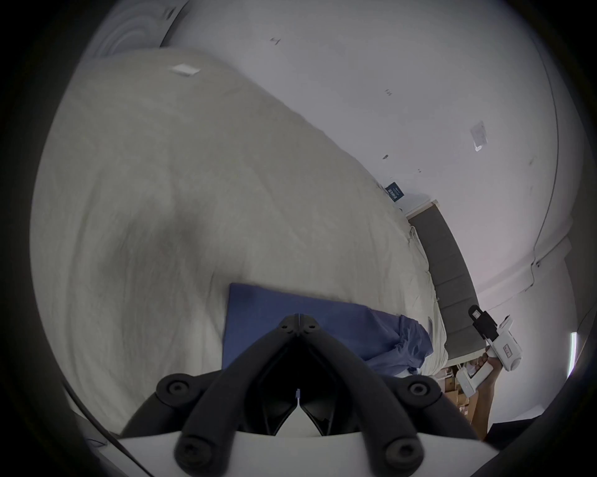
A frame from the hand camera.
Looking at the spot at pixel 416,136 and the spot at pixel 196,316, what sits nearer the lens is the spot at pixel 196,316.
Between the spot at pixel 214,117 and the spot at pixel 197,332, the one more in the foreground is the spot at pixel 197,332.
In this photo, of the spot at pixel 179,304 and the spot at pixel 326,98, the more distant one is the spot at pixel 326,98.
Relative to the camera, the spot at pixel 340,156 sits at a depth of 32.0 inches.
